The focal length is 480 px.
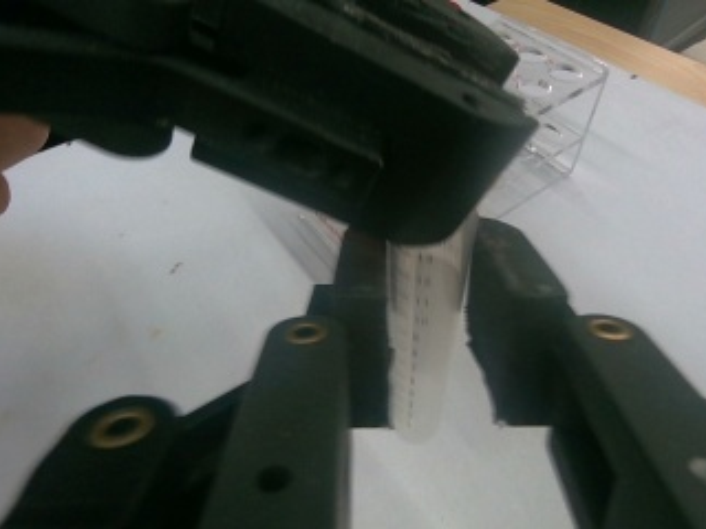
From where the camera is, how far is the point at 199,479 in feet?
0.21

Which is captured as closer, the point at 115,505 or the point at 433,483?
the point at 115,505

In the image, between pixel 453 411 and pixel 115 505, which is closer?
pixel 115 505

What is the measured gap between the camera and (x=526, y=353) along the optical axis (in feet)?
0.25

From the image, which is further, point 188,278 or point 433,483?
point 188,278

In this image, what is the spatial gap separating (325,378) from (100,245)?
0.26 metres

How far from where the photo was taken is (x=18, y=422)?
0.22 m

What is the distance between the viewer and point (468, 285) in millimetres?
94

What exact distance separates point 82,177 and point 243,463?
0.32 meters

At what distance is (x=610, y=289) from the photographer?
0.24m

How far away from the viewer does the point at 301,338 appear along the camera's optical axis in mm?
72

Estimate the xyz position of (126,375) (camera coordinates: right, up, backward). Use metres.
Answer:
(-0.103, -0.051, -0.229)

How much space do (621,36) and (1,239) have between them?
527 mm

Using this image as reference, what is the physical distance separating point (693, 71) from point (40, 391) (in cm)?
52.5

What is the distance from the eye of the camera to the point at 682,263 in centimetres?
24.5

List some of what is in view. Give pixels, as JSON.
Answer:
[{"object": "clear tube", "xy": [426, 331]}]

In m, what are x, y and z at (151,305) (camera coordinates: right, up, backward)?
(-0.102, -0.021, -0.253)

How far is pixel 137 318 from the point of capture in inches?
9.78
